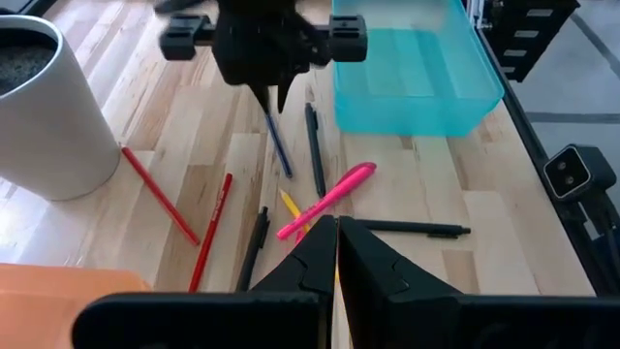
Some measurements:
**How far must I push the gripper forward so the fingertips line up with the long dark pen?**
26.1 cm.

**Is the slim blue pencil within a radius of 11 cm around the gripper fingertips? True or false?**
False.

**What lateral offset separates the long dark pen from the gripper's fingertips?**
0.8 cm left.

